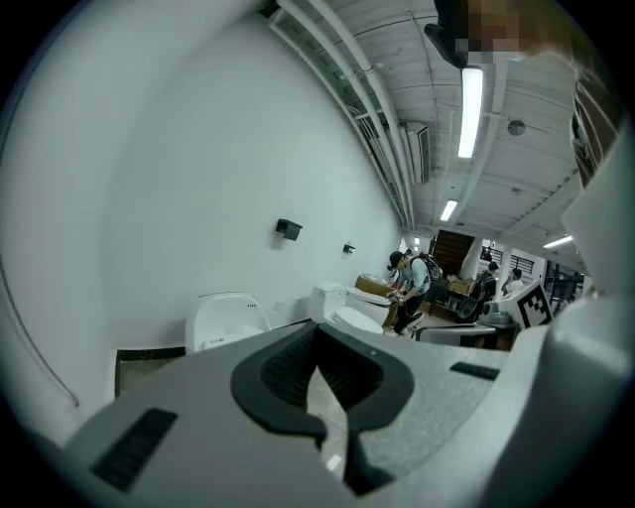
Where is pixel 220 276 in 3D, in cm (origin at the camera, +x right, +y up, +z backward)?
(-62.6, -15.3, -87.3)

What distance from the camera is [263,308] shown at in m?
1.203

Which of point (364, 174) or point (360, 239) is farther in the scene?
point (360, 239)

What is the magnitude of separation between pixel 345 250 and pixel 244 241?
1416 mm

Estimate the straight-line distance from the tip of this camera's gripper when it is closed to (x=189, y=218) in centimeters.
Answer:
92.3

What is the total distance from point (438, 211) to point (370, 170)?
2.757 metres

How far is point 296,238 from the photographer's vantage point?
1.177 meters

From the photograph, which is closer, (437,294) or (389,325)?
(389,325)

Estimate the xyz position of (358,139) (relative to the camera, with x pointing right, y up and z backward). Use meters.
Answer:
(0.559, 1.531, -1.704)

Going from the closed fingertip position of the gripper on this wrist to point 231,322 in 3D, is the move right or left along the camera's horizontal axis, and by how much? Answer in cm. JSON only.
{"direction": "left", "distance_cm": 44.9}

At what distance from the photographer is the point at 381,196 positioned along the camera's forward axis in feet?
9.010

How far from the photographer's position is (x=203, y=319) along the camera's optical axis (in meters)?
0.543

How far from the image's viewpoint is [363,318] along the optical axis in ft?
4.283

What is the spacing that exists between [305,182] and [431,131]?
6.610 feet

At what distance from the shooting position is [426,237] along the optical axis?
457.2 cm

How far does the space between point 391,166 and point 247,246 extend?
7.878 feet

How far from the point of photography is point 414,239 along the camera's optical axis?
4.835 metres

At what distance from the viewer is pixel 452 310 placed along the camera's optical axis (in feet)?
10.553

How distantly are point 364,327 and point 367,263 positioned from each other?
1.942m

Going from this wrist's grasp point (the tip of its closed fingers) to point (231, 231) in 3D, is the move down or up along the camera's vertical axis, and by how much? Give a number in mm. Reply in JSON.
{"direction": "up", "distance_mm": 187}

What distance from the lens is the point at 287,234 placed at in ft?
3.615

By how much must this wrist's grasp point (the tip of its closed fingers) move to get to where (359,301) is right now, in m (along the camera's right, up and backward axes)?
(0.573, -0.610, -1.849)

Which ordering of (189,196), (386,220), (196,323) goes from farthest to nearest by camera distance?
(386,220) > (189,196) > (196,323)

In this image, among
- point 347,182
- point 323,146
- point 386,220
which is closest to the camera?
point 323,146

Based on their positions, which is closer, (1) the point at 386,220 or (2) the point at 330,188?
(2) the point at 330,188

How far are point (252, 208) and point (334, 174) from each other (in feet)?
3.299

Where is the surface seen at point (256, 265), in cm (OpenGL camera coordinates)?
(-45.0, -9.4, -106.6)
